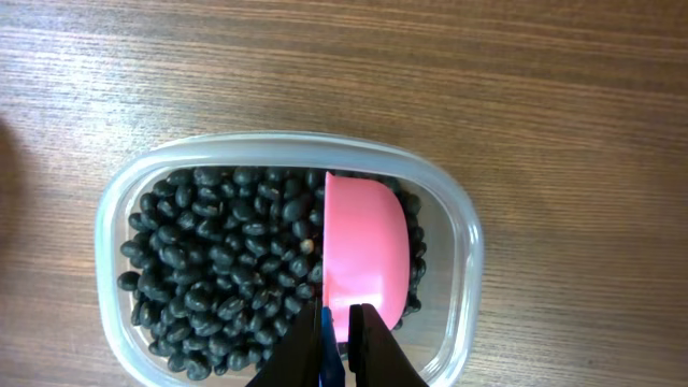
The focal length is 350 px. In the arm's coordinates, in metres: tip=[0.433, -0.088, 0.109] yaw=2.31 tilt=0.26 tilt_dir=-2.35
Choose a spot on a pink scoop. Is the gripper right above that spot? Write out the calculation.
Pink scoop: pixel (367, 234)
Going straight down, the gripper lands at: (341, 270)
Offset right in the picture ≈ 0.009 m
Offset up in the picture ≈ 0.012 m
Picture right, in the arm's axes = (cos(yaw), sin(yaw)) = (cos(2.31), sin(2.31)) = (-0.674, 0.739)
Picture up, in the arm's axes = (-sin(yaw), cos(yaw)) = (-0.739, -0.674)
Move = offset right × picture right + offset up × picture up = 0.009 × (-0.674, 0.739) + 0.012 × (-0.739, -0.674) = (-0.015, -0.001) m
Goal = tip + move = (0.433, -0.088) + (-0.015, -0.001) = (0.418, -0.089) m
Distance to move = √((-0.015)² + (-0.001)²) = 0.015 m
Lined up (within 0.02 m)? 0.015 < 0.02, so yes
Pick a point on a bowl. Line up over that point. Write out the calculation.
Bowl: pixel (435, 333)
Going straight down, the gripper lands at: (341, 270)
Offset right in the picture ≈ 0.060 m
Offset up in the picture ≈ -0.075 m
Picture right, in the arm's axes = (cos(yaw), sin(yaw)) = (cos(2.31), sin(2.31)) = (-0.674, 0.739)
Picture up, in the arm's axes = (-sin(yaw), cos(yaw)) = (-0.739, -0.674)
Move = offset right × picture right + offset up × picture up = 0.060 × (-0.674, 0.739) + (-0.075) × (-0.739, -0.674) = (0.015, 0.095) m
Goal = tip + move = (0.433, -0.088) + (0.015, 0.095) = (0.448, 0.007) m
Distance to move = √(0.015² + 0.095²) = 0.096 m
Lined up before the move (within 0.02 m)? 0.096 ≥ 0.02, so no
